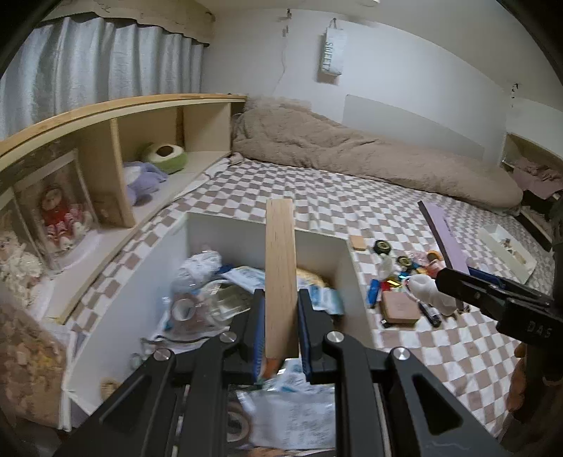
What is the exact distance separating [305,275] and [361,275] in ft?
0.542

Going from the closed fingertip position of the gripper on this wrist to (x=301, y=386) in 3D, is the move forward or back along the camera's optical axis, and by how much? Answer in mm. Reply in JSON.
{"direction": "forward", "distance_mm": 39}

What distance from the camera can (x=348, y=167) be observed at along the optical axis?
94.3 cm

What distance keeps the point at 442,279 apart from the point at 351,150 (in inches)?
38.30

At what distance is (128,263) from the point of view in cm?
34.8

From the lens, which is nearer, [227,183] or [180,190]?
[180,190]

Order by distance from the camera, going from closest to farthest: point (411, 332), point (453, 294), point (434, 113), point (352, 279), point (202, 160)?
point (453, 294)
point (352, 279)
point (411, 332)
point (202, 160)
point (434, 113)

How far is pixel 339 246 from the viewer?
1.084 feet

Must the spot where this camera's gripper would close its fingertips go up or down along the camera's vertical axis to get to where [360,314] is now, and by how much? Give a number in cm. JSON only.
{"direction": "down", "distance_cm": 4.8}

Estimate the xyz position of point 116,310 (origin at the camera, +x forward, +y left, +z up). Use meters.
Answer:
(0.167, 0.167, -0.071)

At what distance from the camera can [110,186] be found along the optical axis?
0.341 meters

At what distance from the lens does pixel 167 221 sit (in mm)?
477

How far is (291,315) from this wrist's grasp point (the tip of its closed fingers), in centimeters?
2.3

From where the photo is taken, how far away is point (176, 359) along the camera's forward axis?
2.65 inches

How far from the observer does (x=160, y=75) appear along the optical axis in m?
0.650

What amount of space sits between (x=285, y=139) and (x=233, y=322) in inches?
37.80

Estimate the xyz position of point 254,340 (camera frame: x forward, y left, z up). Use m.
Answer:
(0.078, 0.010, -0.039)

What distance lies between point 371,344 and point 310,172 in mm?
840

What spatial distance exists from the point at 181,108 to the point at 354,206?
0.911 meters

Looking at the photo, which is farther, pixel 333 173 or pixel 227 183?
pixel 333 173

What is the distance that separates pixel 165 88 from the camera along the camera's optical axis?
0.722 meters

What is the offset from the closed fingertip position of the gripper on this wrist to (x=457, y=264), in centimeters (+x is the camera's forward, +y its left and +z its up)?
(0.2, -14.8, 1.6)

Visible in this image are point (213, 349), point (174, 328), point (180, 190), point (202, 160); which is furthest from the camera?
point (202, 160)

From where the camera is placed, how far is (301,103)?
1016mm

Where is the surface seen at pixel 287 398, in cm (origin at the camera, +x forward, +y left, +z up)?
(15.0, -0.7, -13.5)

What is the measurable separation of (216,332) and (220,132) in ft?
3.078

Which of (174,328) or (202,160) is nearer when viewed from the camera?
(174,328)
